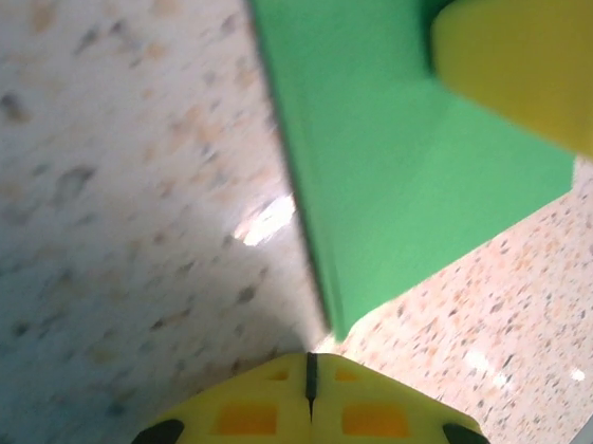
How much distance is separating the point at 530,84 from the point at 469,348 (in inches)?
3.47

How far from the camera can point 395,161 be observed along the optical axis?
3.58 inches

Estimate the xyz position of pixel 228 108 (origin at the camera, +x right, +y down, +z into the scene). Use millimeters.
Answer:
(-11, -19, 69)

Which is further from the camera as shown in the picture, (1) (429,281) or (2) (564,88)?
(1) (429,281)

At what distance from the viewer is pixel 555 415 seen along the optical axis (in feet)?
0.59

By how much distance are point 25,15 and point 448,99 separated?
81 millimetres

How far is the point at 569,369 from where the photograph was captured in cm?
17.3

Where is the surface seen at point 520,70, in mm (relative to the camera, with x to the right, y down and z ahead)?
(38, -26, 69)

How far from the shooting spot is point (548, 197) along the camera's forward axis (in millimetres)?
127

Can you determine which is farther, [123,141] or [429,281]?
[429,281]

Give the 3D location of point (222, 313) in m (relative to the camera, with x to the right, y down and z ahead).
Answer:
(-0.014, 0.018, 0.080)

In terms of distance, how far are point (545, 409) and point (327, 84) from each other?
0.18 meters

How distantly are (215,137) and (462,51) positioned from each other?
5.0 centimetres

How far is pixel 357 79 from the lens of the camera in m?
0.08

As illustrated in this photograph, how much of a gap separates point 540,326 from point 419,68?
0.375ft

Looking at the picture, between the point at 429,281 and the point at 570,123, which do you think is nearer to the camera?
the point at 570,123

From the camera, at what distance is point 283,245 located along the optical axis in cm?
8.3

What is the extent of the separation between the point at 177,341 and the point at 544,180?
114mm

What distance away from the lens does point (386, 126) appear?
8.7cm

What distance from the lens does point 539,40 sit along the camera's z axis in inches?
2.53

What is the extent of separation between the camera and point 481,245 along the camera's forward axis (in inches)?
4.57
